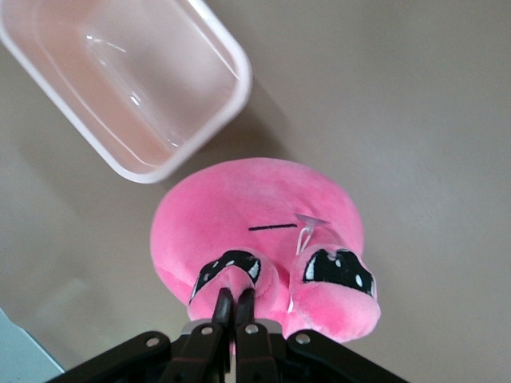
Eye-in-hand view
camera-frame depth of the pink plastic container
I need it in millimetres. 533 mm.
